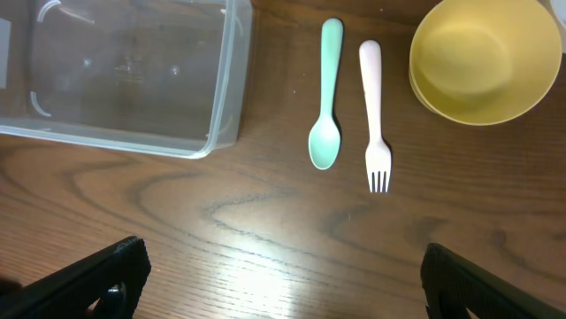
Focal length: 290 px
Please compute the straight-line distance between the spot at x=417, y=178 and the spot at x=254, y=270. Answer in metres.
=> 0.208
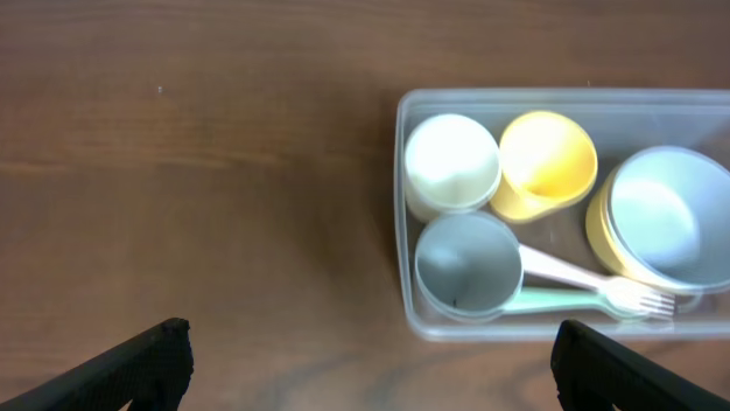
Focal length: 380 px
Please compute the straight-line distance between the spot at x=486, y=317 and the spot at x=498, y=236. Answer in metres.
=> 0.061
